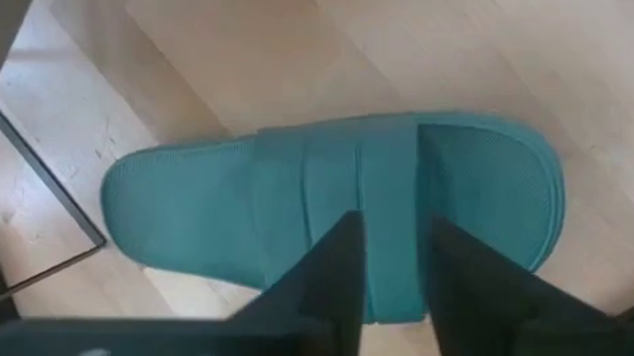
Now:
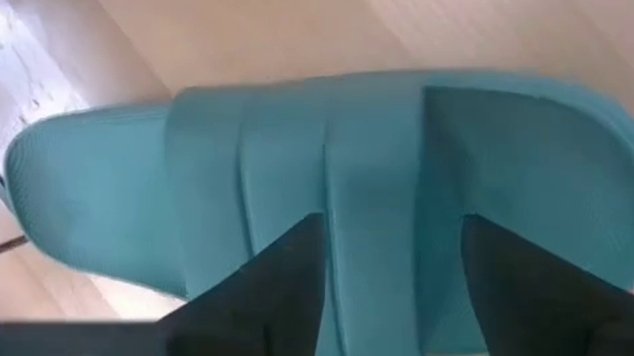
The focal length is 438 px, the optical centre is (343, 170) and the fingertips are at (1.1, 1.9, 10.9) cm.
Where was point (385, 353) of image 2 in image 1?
[399, 306]
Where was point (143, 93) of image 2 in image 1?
[203, 128]
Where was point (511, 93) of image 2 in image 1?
[472, 127]
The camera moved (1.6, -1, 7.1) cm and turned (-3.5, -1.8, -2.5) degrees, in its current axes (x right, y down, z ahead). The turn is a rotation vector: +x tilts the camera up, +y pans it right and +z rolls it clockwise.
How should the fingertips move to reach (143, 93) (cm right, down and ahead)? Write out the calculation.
In image 1: (203, 128)
Lens distortion: small
With the camera's turn undone = (203, 128) rotated by (3.5, 1.8, 2.5) degrees = (219, 96)
Parallax in x = 219 - 143 = 76 px
Pixels from centre = 219 - 343 = -124 px
Depth = (focal length * move right - pixels from centre * move ahead) / parallax = (438 * 1.6 - (-124) * 7.1) / 76 = (700.8 - (-880.4)) / 76 = 1581.2 / 76 = 20.8 cm
Right of the camera = (x - centre x) * depth / focal length = (143 - 343) * 20.8 / 438 = -9.5 cm
Down from the camera = (y - centre y) * depth / focal length = (93 - 170) * 20.8 / 438 = -3.7 cm
From the fingertips = (right, down, depth) - fingertips = (-9.5, -3.7, 20.8) - (1.1, 1.9, 10.9) = (-10.6, -5.6, 9.9) cm
Between the fingers? no
